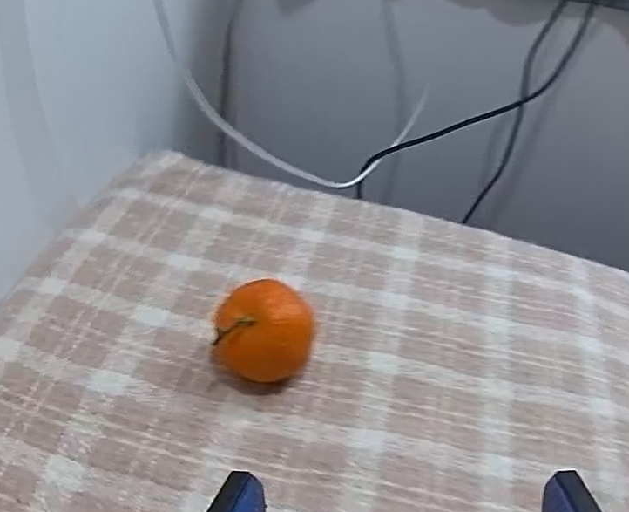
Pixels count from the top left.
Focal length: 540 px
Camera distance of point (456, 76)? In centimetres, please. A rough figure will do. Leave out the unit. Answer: 41
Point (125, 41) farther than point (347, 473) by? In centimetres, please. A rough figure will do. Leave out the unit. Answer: 11
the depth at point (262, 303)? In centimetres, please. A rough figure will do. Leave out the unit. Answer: 19
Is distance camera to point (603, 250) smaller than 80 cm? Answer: yes
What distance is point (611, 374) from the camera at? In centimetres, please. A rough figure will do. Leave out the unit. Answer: 22
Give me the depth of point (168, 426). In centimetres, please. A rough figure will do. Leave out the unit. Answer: 18
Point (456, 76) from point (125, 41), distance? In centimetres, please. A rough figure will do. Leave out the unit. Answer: 26
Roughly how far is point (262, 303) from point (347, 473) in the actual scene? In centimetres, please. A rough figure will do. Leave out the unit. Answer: 7
